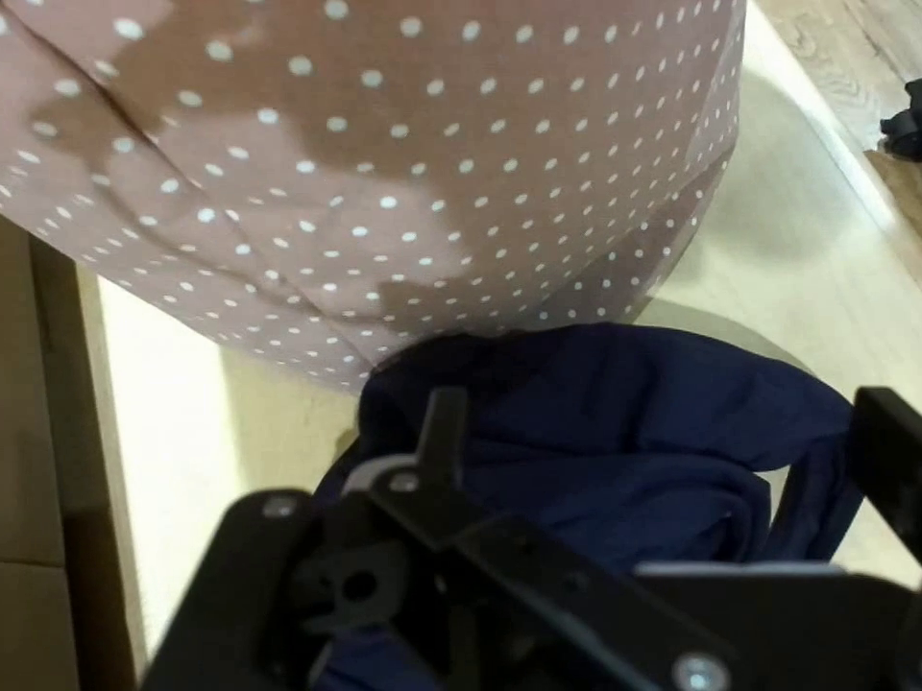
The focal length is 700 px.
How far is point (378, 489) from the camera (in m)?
0.11
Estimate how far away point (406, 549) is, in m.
0.11
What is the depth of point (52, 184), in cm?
19.5
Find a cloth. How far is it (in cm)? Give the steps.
Location: (635, 418)
Endpoints: (368, 385), (859, 501)
Size in the image = √((859 - 368)² + (501 - 385)²) = 505 px
Real size ≈ 24.2 cm
Distance = focal length × real size / size in the image = 700 × 24.2 / 505 = 33.5 cm
